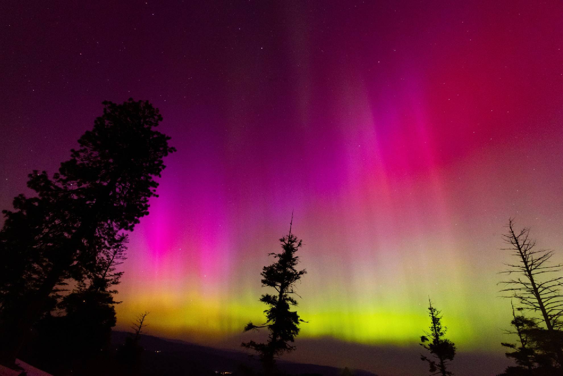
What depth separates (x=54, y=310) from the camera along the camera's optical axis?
27.9 meters

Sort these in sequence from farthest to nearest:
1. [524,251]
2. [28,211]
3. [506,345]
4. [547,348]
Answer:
[506,345] > [547,348] > [524,251] > [28,211]

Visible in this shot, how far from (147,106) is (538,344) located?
40622 millimetres

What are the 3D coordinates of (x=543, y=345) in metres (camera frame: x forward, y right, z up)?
(22.94, 23.82, -14.35)

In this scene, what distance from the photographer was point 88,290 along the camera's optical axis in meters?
28.5

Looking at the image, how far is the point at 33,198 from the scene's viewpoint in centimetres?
1363

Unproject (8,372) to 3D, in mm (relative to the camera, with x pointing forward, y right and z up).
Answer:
(9602, -10415, -7024)

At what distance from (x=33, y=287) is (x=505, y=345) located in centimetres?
5329

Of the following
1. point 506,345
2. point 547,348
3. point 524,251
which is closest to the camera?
point 524,251

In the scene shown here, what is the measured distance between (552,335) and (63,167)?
33487mm

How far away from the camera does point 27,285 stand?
28.8m

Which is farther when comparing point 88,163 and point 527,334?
point 527,334

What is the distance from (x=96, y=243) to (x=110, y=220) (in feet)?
5.39

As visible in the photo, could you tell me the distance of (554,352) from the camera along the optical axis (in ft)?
77.1

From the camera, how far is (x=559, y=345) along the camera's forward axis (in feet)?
63.3

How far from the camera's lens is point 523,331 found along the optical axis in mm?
22016

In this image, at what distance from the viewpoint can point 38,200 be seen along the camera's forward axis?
1362 centimetres

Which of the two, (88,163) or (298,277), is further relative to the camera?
(298,277)

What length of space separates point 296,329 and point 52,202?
1785cm

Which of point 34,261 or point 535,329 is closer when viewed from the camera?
point 34,261

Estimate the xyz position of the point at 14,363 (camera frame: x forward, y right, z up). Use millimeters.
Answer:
(11695, -12382, -8134)

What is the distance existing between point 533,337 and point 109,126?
1533 inches

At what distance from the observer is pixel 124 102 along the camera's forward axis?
1541 centimetres
